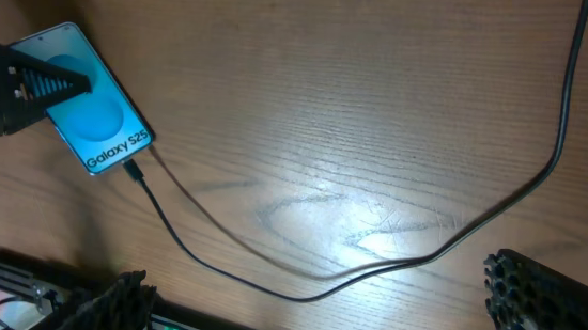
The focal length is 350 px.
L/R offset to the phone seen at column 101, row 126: 0.206 m to the left.
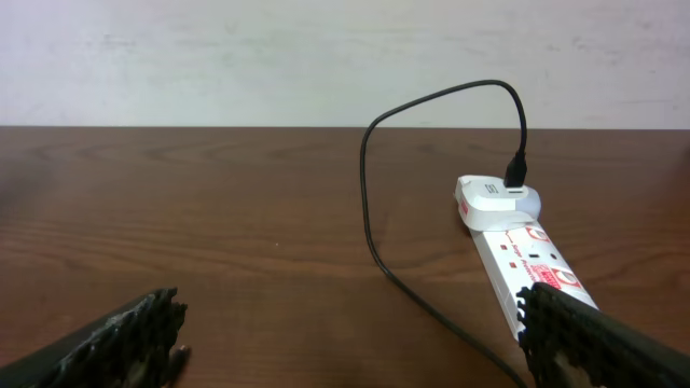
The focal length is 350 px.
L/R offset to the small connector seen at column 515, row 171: 0.164 m to the right.
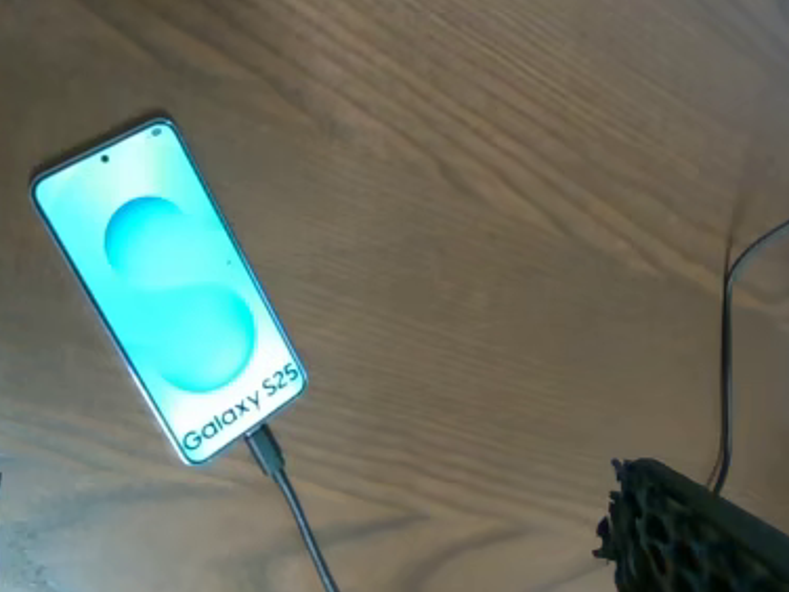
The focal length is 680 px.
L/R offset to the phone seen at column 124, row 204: 0.076 m to the left.
